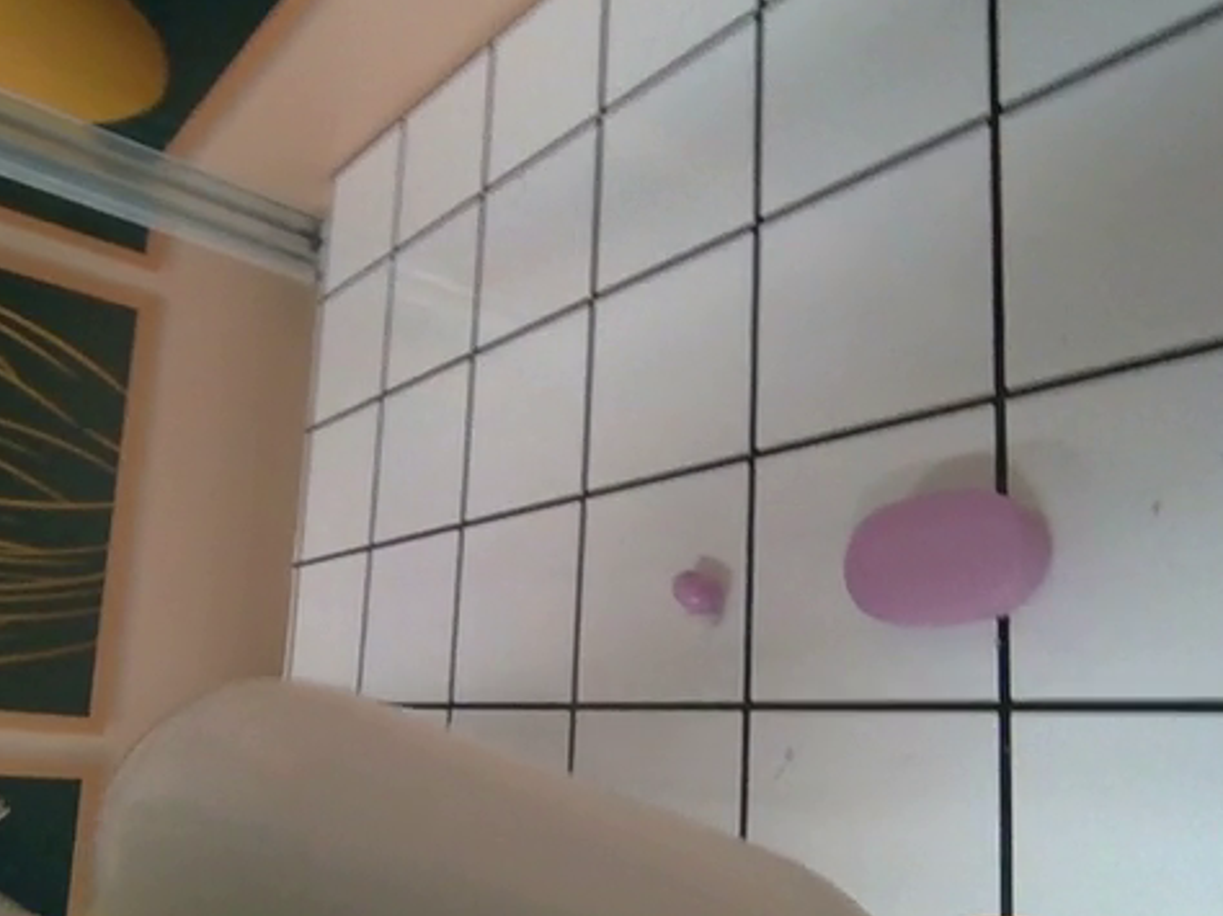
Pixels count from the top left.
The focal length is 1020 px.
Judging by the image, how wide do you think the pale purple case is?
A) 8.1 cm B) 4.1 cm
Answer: B
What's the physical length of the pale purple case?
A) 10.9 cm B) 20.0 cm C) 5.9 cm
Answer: C
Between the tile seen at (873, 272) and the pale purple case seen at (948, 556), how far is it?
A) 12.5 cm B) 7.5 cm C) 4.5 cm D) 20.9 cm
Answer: A
